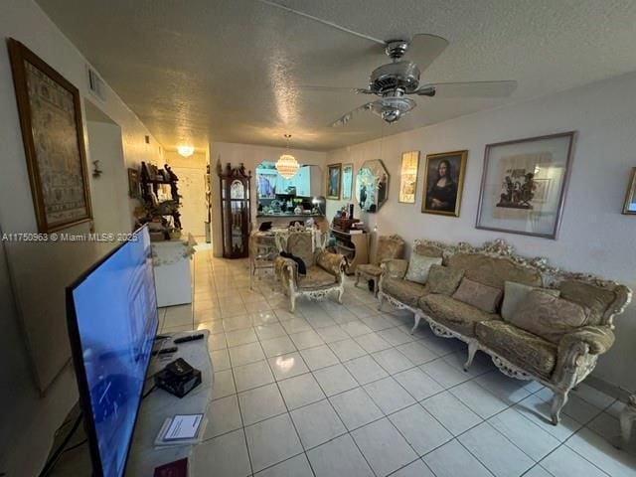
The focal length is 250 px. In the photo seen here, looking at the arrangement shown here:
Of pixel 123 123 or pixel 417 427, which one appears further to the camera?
pixel 123 123

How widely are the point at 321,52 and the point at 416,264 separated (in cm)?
251

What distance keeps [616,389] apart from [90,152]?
5071 millimetres

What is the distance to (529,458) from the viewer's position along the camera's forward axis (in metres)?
1.53

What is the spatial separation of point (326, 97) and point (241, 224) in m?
3.65

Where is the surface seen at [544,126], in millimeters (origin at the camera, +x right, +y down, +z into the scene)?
(2106, -1041, 2367)

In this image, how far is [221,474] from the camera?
1374 mm

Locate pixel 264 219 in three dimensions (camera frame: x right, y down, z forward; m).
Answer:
(-1.26, -0.46, 6.01)

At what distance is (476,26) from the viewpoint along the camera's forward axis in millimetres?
1410

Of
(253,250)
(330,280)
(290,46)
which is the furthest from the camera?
(253,250)

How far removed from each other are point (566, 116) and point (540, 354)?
2018mm

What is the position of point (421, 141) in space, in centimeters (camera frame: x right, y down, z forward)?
(148, -139, 363)

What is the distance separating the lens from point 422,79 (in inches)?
82.0

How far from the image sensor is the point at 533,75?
1958 millimetres

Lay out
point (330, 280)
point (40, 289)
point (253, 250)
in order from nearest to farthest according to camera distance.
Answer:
point (40, 289) → point (330, 280) → point (253, 250)

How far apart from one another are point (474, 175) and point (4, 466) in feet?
12.9

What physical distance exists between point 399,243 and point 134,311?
3459mm

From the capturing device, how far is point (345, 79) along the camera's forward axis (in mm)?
2090

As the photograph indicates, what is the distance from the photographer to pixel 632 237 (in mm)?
1912

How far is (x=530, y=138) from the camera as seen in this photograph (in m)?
2.46

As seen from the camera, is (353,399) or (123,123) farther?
(123,123)

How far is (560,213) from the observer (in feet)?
7.45

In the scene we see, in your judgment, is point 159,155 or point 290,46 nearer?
point 290,46
